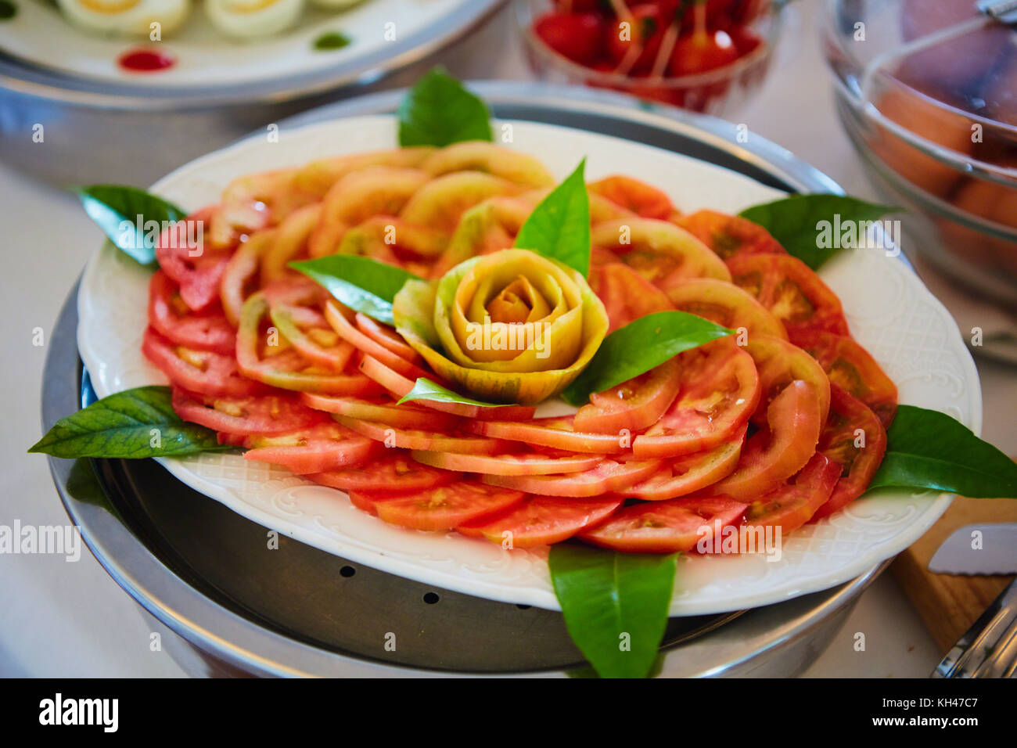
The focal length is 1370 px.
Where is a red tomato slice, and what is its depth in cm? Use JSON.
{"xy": [508, 462], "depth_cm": 50.3}
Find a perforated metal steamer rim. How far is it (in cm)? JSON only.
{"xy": [311, 657], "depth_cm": 49.2}
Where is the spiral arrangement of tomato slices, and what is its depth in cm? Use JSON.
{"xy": [508, 458], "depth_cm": 51.2}
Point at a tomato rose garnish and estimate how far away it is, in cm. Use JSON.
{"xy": [504, 325], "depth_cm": 52.8}
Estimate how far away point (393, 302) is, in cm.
55.8
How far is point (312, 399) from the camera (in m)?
0.532
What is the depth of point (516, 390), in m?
0.527
